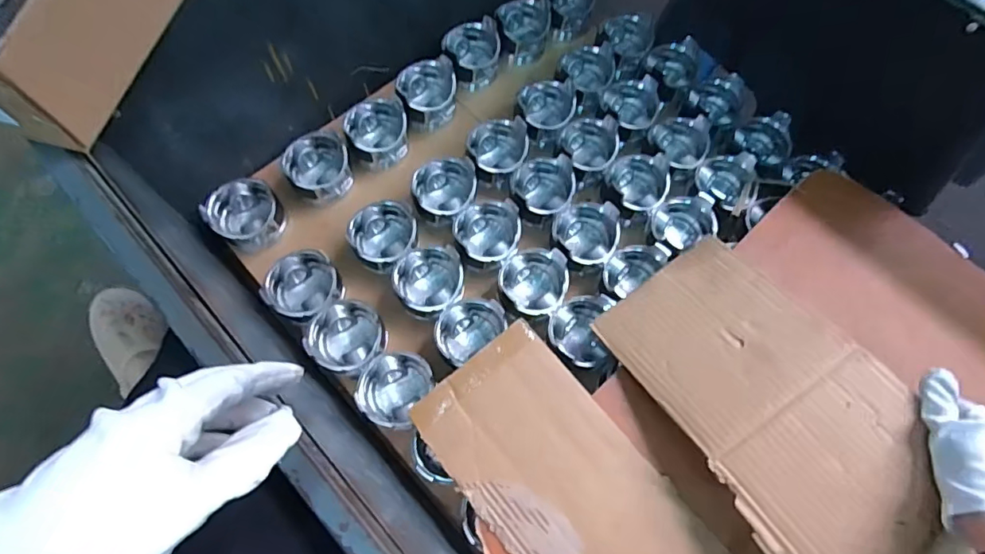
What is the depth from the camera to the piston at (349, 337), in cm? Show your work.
Opposite edges: (317, 363), (374, 311)
True size parallel to the image plane ~ 9.5 cm
Size in the image = sqrt((374 - 317)**2 + (363 - 311)**2) = 77 px
Focal length ~ 530 px
Depth = focal length * true size / size in the image = 530 * 9.5 / 77 = 65.4 cm
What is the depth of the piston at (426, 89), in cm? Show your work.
Opposite edges: (426, 59), (426, 131)
True size parallel to the image plane ~ 10.7 cm
Size in the image = 131 - 59 = 72 px
Depth = focal length * true size / size in the image = 530 * 10.7 / 72 = 78.8 cm
